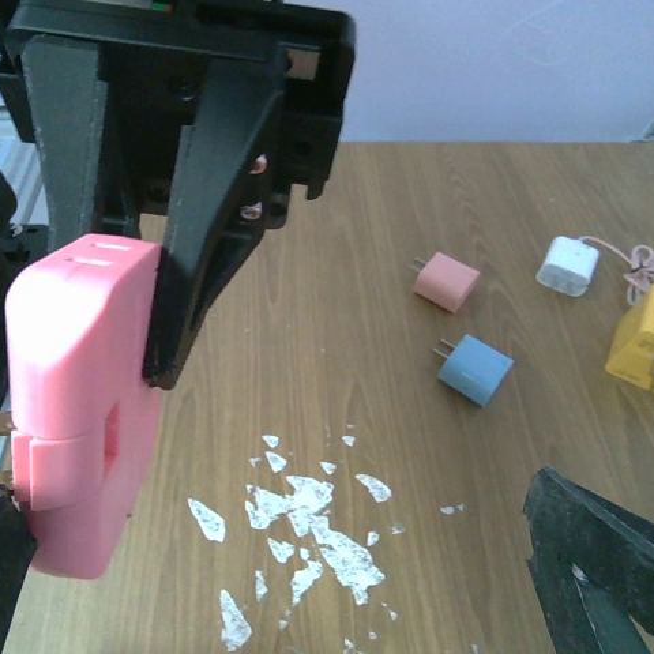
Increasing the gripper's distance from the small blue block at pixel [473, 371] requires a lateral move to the left.
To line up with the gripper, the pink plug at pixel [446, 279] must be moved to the left in this image.
